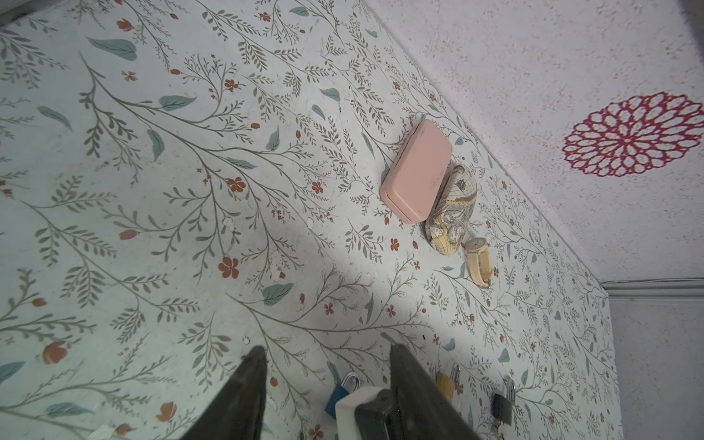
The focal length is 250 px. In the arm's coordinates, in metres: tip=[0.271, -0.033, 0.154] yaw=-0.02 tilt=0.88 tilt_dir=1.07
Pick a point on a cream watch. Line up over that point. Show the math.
Cream watch: at (475, 246)
Spot straight below the gripper: (247, 323)
Offset right in the picture ≈ 0.337 m
Offset up in the picture ≈ 0.089 m
Picture right, in the arm's axes = (cos(yaw), sin(yaw)) = (cos(-0.02), sin(-0.02)) = (1.000, -0.020)
Picture up, in the arm's axes = (-sin(yaw), cos(yaw)) = (0.020, 1.000)
Move = offset right × picture right + offset up × picture up = 0.337 × (1.000, -0.020) + 0.089 × (0.020, 1.000) = (0.339, 0.082) m
New position = tip + move = (0.271, -0.033) + (0.339, 0.082) = (0.610, 0.049) m
Length of the move = √(0.339² + 0.082²) = 0.349 m
Already lined up (within 0.02 m)? 0.349 ≥ 0.02, so no
